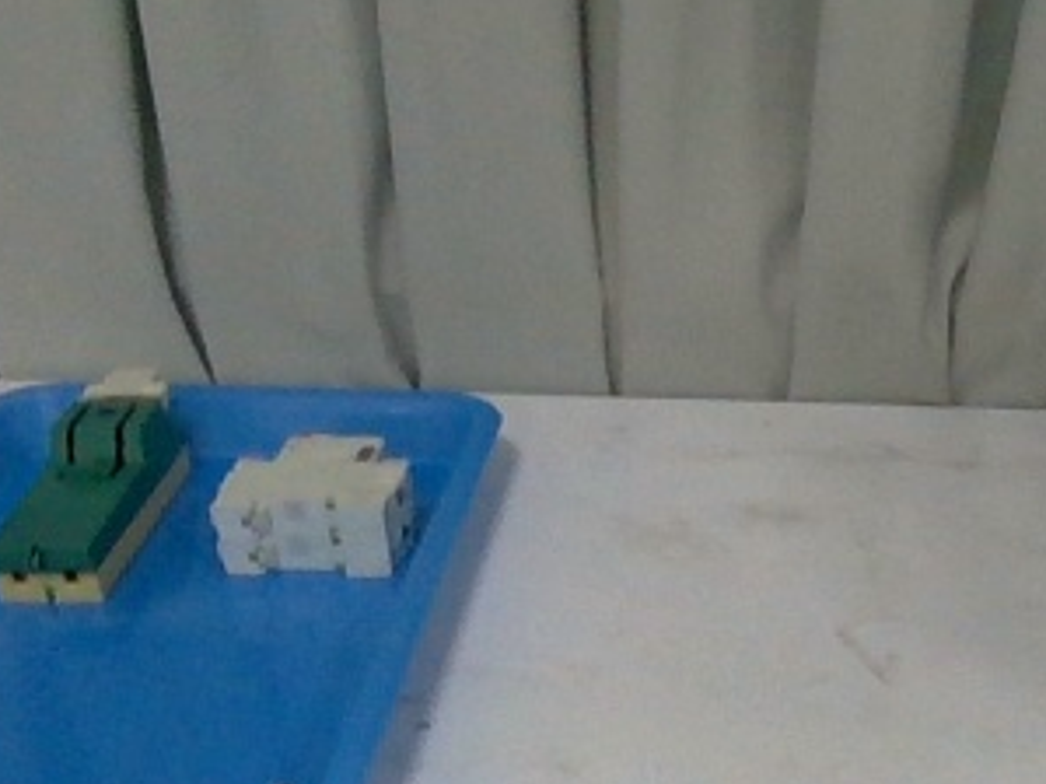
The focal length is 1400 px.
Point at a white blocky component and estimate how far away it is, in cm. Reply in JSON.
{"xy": [316, 512], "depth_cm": 60.0}
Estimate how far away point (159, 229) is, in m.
0.734
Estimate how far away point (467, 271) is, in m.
0.731
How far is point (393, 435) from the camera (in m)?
0.707
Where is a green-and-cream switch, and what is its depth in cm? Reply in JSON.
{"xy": [89, 498], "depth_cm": 60.8}
